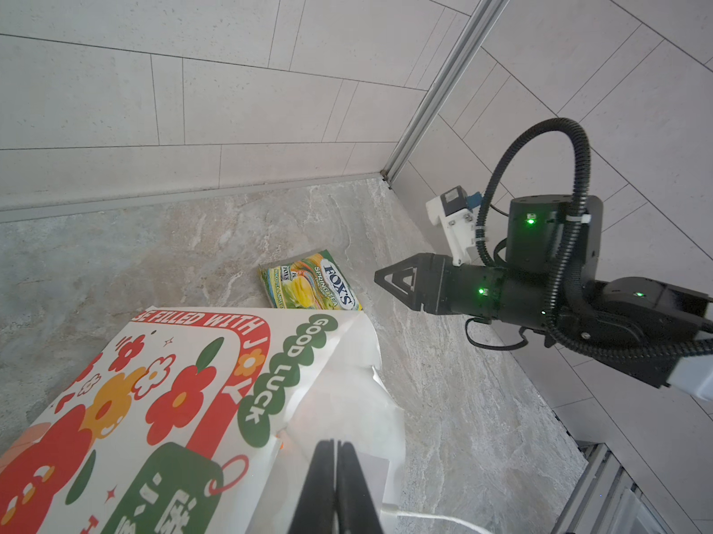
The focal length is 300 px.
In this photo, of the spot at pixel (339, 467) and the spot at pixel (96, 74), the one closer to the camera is the spot at pixel (339, 467).
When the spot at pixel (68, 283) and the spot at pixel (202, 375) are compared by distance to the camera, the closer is the spot at pixel (202, 375).
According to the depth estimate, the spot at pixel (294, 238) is 21.8 in from the camera.
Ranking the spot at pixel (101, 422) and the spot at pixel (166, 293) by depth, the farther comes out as the spot at pixel (166, 293).
